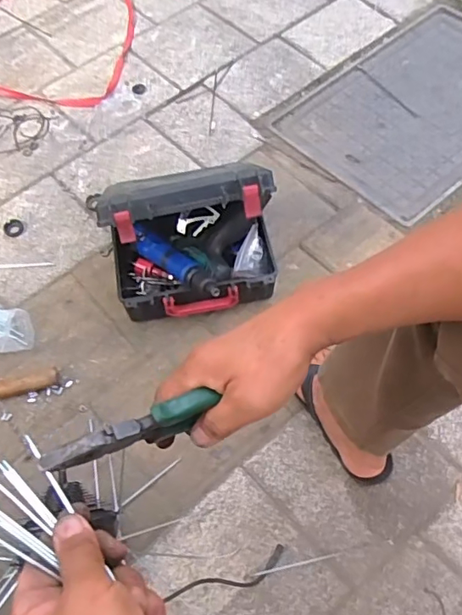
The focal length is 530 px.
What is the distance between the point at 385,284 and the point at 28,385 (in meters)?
0.69

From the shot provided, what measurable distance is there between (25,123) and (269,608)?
110.1 cm

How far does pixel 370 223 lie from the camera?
3.540ft

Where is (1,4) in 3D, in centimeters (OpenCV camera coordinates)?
(-58.4, -76.1, 141.2)

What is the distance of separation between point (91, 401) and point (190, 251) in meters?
0.31

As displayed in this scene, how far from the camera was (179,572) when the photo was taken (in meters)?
0.75

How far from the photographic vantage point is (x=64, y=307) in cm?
97.8

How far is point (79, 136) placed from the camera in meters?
1.20

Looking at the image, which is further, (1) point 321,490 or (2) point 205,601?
(1) point 321,490

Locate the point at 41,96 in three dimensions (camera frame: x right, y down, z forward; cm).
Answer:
(-43.6, -47.9, 126.4)

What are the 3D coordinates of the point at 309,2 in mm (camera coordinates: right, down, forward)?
(198, -766, 1429)

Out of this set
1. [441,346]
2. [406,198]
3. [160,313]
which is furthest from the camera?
[406,198]

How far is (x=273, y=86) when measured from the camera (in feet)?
4.19

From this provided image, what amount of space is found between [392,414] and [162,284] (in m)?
0.46

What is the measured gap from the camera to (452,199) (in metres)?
1.11

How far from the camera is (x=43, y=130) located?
1.21m

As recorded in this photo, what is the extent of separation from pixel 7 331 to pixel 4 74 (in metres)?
0.70

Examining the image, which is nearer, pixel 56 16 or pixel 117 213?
pixel 117 213

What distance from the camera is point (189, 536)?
0.78m

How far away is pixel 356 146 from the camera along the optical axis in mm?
1216

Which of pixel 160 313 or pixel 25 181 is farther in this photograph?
pixel 25 181

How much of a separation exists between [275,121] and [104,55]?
0.44 m

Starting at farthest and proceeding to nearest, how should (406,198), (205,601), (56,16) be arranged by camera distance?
(56,16) → (406,198) → (205,601)
